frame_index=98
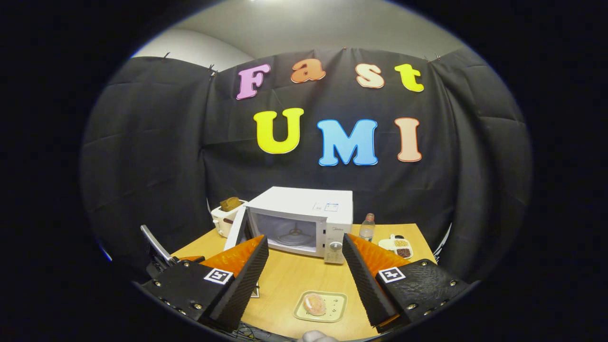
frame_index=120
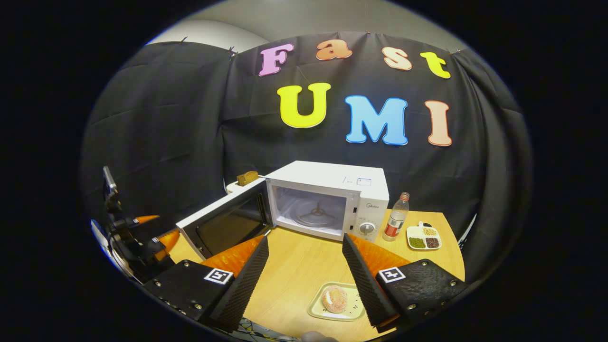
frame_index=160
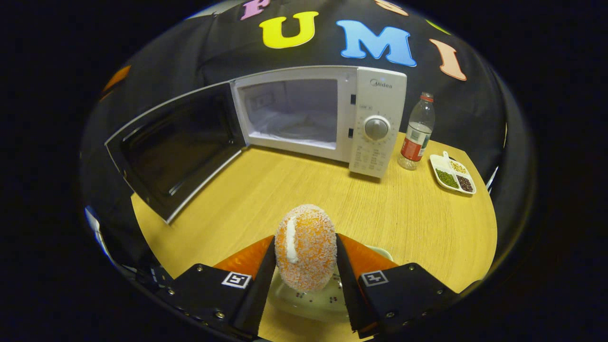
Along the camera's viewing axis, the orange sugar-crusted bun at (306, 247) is 105 millimeters out.
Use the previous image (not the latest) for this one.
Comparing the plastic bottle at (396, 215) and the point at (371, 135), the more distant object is the point at (371, 135).
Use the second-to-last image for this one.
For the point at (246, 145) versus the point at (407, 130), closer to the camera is the point at (407, 130).
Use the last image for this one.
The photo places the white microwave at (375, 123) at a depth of 214 millimeters.
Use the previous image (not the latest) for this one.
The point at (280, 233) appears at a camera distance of 546 millimeters.
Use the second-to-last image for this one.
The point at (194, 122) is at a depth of 810 millimeters.
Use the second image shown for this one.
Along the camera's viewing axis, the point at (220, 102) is 827 millimeters out.
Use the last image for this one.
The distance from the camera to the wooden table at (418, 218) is 217 millimeters.
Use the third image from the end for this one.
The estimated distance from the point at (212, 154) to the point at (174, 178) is 376 millimeters.
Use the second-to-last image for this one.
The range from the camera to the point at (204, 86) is 768 millimeters.
